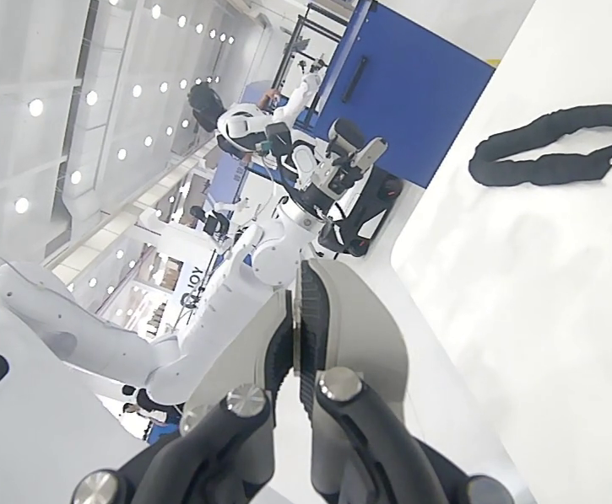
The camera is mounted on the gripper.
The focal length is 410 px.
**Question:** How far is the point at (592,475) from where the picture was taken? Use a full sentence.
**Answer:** Looking through the camera, the point at (592,475) is about 0.29 metres away.

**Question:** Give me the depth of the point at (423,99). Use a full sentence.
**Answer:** The distance between the camera and the point at (423,99) comes out to 1.23 metres.

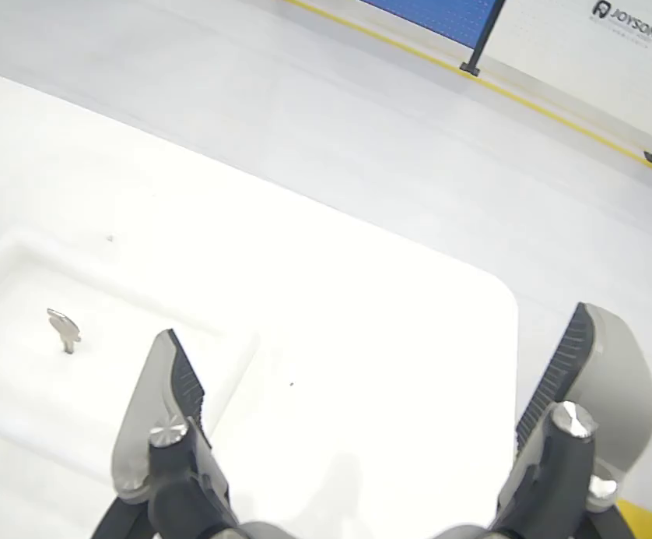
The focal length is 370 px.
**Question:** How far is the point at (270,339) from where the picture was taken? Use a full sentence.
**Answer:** Looking through the camera, the point at (270,339) is about 0.38 metres away.

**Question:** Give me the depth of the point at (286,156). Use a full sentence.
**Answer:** The distance between the camera and the point at (286,156) comes out to 1.66 metres.

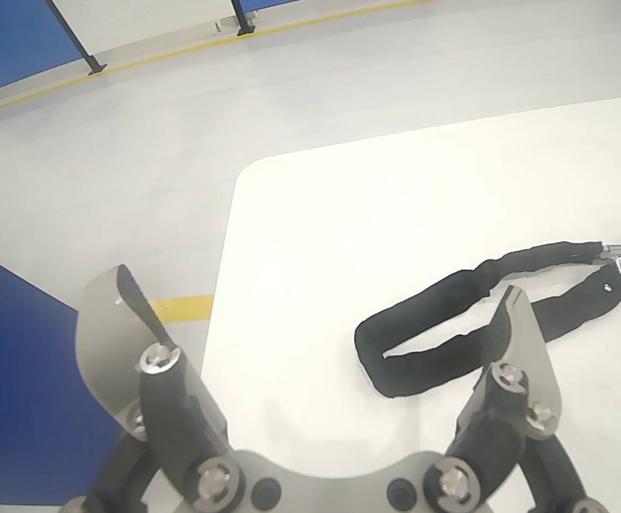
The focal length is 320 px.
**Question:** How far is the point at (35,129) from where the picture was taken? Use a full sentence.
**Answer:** Looking through the camera, the point at (35,129) is about 2.52 metres away.

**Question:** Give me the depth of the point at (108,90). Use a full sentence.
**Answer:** The distance between the camera and the point at (108,90) comes out to 2.61 metres.

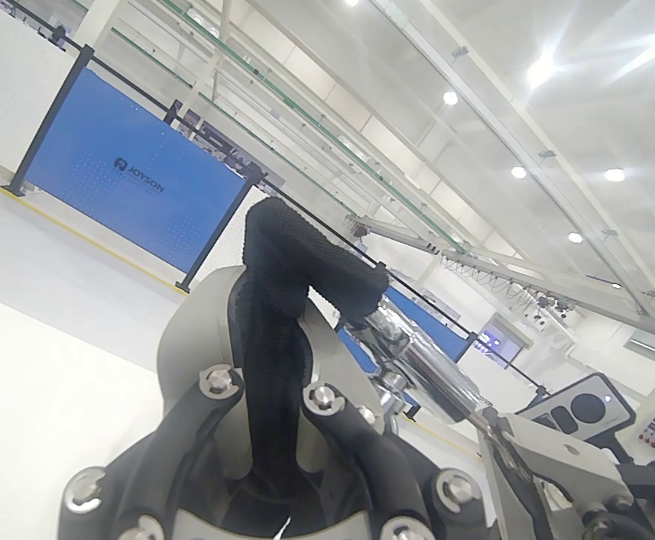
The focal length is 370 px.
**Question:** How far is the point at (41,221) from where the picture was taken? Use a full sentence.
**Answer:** Looking through the camera, the point at (41,221) is about 2.36 metres away.

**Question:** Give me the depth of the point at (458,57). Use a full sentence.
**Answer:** The distance between the camera and the point at (458,57) comes out to 3.87 metres.

